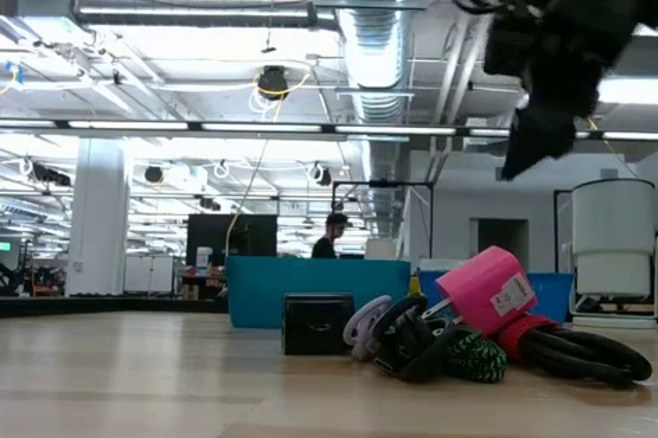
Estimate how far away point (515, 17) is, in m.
0.37
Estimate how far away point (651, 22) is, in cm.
42.2
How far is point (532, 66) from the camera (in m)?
0.36
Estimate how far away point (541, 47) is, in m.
0.38
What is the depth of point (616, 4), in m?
0.38
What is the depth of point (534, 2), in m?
0.37
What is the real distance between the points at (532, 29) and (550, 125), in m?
0.10
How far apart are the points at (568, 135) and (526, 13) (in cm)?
11.1
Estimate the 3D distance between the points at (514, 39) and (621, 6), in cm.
9.1
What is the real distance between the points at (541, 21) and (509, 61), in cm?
9.0
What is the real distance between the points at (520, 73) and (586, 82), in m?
0.10
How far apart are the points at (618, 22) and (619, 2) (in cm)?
10.4
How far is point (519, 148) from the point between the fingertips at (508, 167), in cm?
2.4
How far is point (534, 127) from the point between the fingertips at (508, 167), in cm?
3.9
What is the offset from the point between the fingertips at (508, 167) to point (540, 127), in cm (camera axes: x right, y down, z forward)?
1.9, -2.8, -2.5
